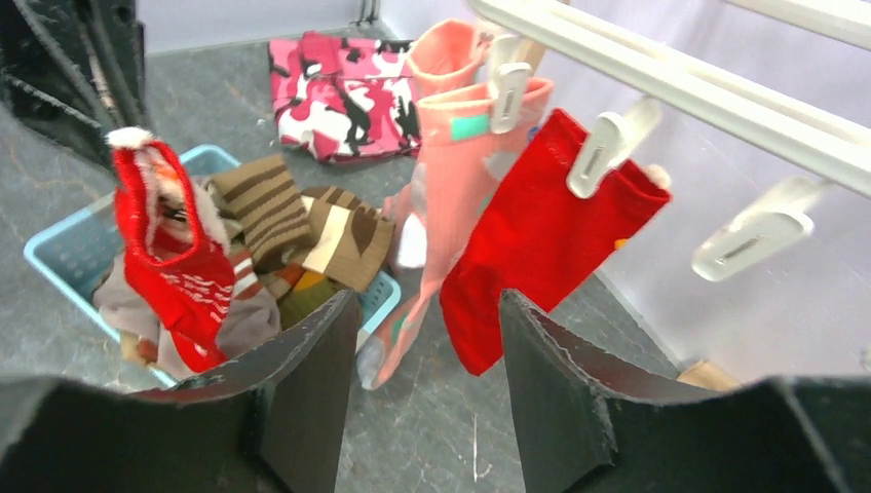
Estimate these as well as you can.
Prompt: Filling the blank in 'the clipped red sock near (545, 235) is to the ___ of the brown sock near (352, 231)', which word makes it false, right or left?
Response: Left.

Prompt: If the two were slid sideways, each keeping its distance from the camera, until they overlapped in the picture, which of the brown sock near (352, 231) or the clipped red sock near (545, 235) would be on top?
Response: The clipped red sock.

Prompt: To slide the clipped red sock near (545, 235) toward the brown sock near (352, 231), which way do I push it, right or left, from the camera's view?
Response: Left.

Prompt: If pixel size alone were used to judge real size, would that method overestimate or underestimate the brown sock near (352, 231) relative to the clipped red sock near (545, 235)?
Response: Underestimate.

